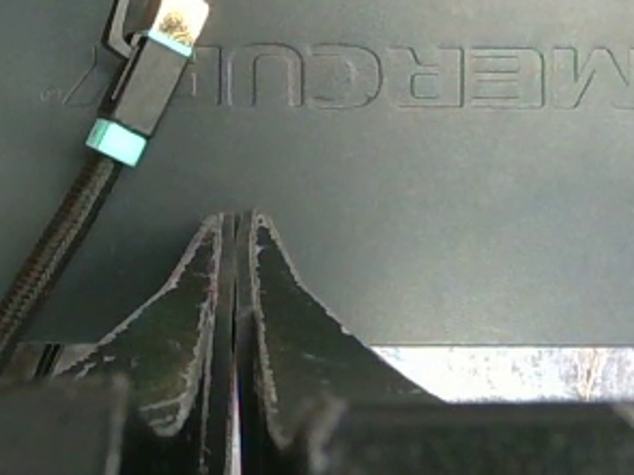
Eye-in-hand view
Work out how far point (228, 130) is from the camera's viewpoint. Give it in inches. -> Approximately 5.9 inches
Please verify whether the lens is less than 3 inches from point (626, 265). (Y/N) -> N
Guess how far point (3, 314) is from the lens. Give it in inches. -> Approximately 5.8 inches
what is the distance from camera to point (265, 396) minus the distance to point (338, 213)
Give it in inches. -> Approximately -3.0 inches
